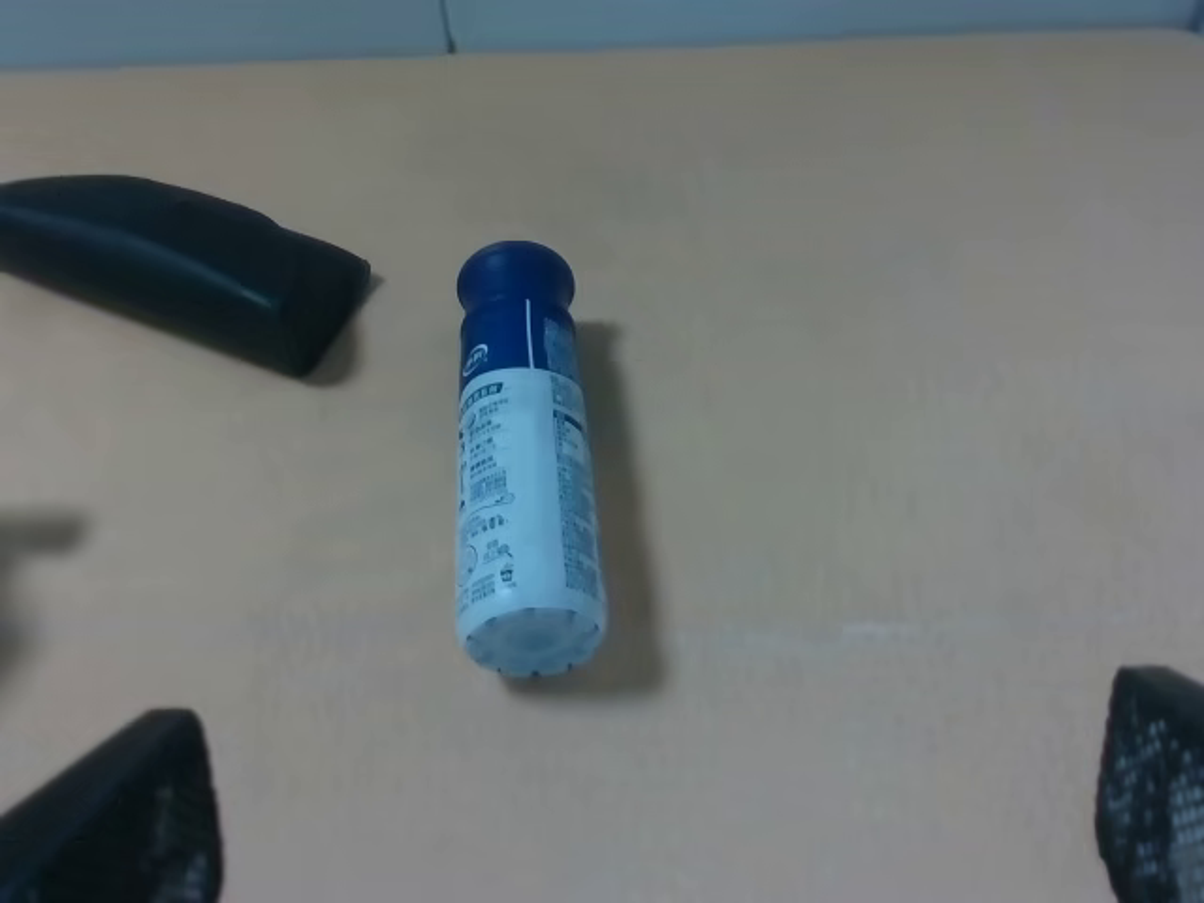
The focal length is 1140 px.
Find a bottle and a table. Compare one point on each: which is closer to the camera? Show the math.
Bottle: at (527, 484), depth ≈ 38.7 cm
Table: at (902, 283), depth ≈ 54.6 cm
Comparison: 38.7 < 54.6
Closer: bottle
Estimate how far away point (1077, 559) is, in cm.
44.0
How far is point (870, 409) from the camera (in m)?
0.494
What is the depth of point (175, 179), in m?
0.615
